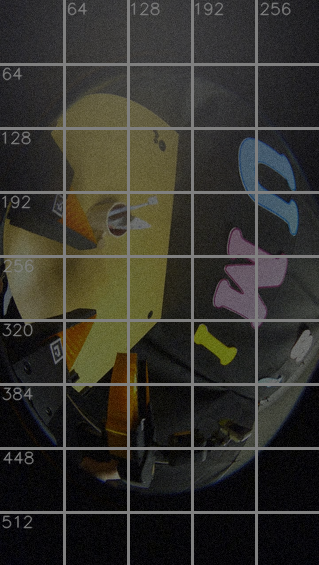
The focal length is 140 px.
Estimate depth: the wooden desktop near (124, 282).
51.1 cm.
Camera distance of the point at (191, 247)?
58.8 cm.
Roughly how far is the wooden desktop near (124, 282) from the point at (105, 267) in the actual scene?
12.4 cm.
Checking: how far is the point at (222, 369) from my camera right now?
63.3 cm.
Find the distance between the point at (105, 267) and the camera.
40.4 cm.
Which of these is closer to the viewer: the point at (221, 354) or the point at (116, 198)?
The point at (116, 198).
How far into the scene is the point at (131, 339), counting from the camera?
72.4 cm.
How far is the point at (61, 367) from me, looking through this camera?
6.2 cm.
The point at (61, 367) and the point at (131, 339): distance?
71.1 cm.
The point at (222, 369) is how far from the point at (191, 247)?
72.7 cm.
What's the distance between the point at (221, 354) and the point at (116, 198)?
87.4 cm.
